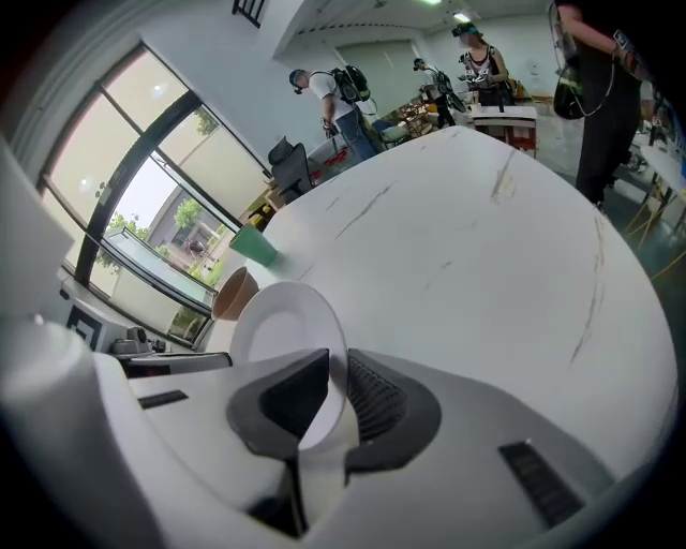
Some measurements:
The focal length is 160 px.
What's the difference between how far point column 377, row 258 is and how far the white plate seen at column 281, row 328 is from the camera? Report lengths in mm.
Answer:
Depth difference is 42 millimeters.
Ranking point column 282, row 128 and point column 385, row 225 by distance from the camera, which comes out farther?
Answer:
Point column 282, row 128, it's more distant.
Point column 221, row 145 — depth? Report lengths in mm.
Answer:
1675 millimeters.
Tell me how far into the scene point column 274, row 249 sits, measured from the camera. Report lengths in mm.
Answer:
I'd estimate 361 millimeters.
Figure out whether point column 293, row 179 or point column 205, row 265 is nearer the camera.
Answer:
It looks like point column 293, row 179 is nearer.
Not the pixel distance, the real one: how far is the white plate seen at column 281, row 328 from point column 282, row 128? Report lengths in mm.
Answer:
Close to 2785 millimeters.
